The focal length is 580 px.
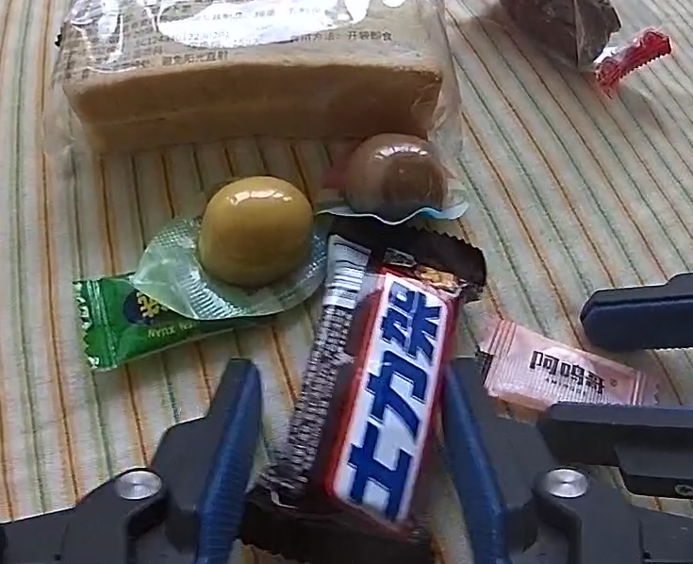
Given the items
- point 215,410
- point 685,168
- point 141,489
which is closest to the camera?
point 141,489

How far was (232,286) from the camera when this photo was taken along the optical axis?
136mm

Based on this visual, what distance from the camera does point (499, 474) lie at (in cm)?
8.1

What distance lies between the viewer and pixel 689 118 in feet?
0.602

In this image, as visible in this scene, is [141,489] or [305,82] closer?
[141,489]

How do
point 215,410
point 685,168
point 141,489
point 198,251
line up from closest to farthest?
point 141,489
point 215,410
point 198,251
point 685,168

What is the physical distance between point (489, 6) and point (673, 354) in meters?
0.146

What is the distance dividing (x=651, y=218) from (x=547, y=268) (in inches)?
1.73

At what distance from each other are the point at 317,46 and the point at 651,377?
12.3cm

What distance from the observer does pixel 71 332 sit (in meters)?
0.133

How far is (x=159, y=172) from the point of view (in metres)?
0.157

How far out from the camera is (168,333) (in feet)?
0.425

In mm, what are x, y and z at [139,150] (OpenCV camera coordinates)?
(-60, -37, 157)

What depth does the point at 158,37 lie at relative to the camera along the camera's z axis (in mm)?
138

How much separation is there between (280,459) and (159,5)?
0.402ft

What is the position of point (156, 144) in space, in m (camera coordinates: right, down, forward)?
(-0.054, -0.038, 0.156)

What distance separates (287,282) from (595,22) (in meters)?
0.137

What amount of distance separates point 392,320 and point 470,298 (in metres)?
0.023

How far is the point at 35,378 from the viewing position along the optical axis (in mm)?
127

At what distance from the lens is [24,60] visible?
173 millimetres

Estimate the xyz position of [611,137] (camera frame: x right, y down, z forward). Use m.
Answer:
(0.089, -0.047, 0.176)

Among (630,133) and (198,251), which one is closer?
(198,251)
